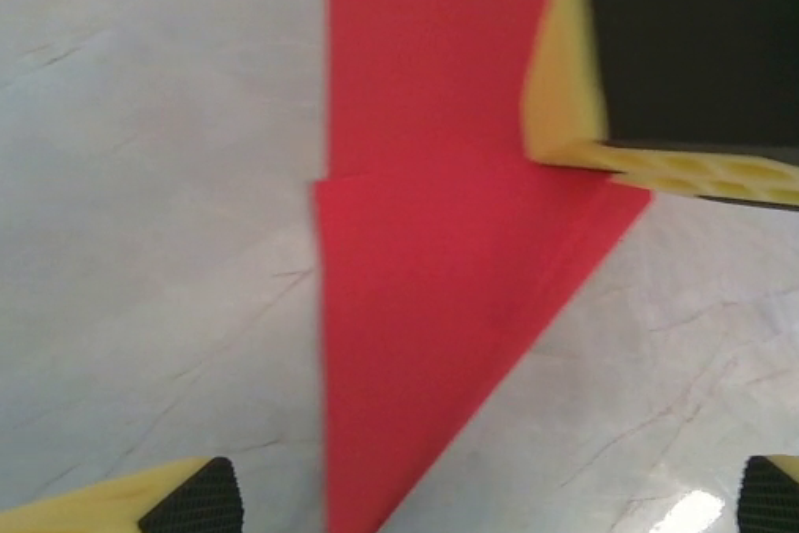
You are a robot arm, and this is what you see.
Compared with the fingertips, the red paper at <415, 319> sits off to the side by 1.8 centimeters to the left.
In camera coordinates, the red paper at <415, 319> has a depth of 15.7 centimeters.
